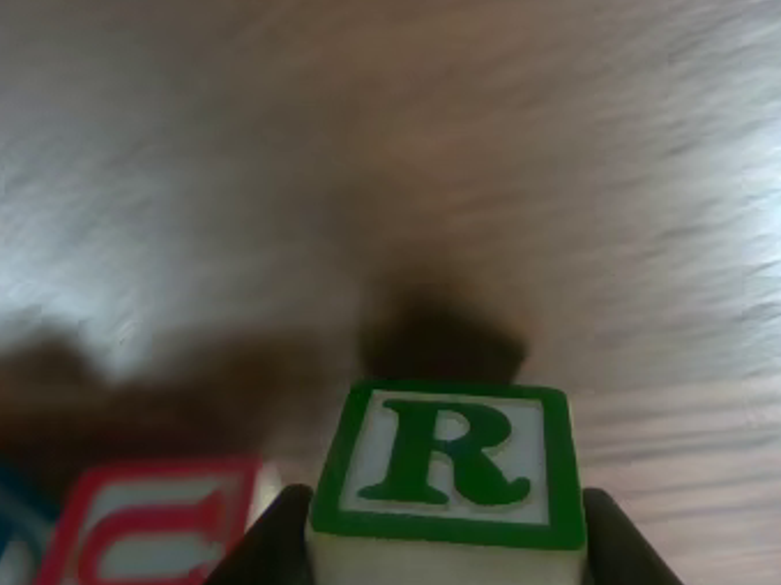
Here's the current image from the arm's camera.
If a laser pointer held at the cube at (450, 510) put its dot on the red-sided block at (157, 512), in which direction across the image was it shining, left or right?
A) left B) right
-> A
Right or left: which direction should I push the red-sided block at (157, 512) to widen its gap from the photo's centre line?
A) left B) right
-> A
